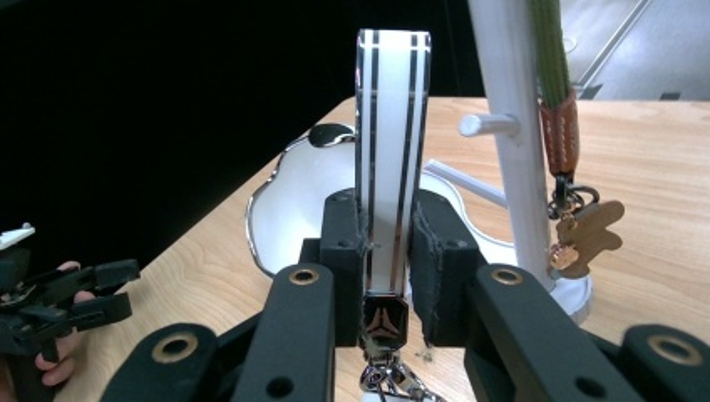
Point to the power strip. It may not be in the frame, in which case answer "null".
null
Need depth of the point at 302,200 from the camera. [inches]
Looks like 12.6 inches.
Depth order question: does the white peg stand come after the point at 223,144 going away from the camera? Yes or no? It may not be in the frame, in which case answer "null".
No
At which pixel can you see a brown-tagged lanyard, and how far away, in inches? It may not be in the frame, in which case answer "null".
563,126, 5.9 inches
Does the photo show a black-and-white striped keychain strap? Yes or no?
Yes
If I'm looking through this camera, how far away is the point at 491,371? [inches]
I'd say 2.8 inches.
